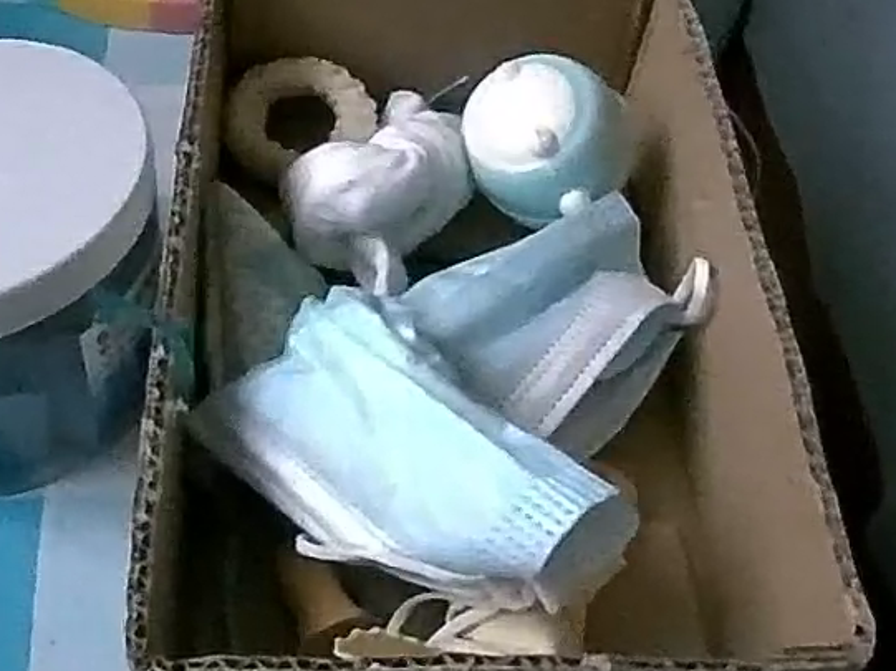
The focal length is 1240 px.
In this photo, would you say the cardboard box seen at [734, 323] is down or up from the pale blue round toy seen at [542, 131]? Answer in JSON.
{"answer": "down"}
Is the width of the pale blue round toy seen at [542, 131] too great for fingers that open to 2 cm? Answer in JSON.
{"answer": true}
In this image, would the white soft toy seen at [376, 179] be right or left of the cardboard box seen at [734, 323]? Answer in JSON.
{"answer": "left"}
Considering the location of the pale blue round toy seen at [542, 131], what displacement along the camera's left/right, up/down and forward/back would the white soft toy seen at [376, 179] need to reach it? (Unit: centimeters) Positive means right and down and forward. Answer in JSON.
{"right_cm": 4, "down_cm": -1, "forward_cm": 1}
